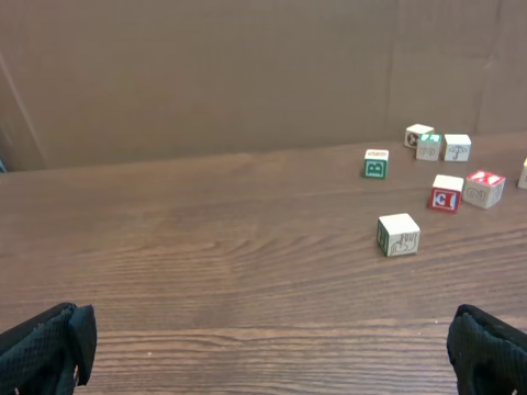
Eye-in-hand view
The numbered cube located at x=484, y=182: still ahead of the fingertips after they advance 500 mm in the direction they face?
no
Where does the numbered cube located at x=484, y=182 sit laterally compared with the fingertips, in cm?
25.3 cm right
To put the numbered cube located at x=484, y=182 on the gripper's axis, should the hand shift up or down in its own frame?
down
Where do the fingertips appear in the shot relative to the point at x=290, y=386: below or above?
above
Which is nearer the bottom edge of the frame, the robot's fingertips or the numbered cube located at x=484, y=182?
the robot's fingertips
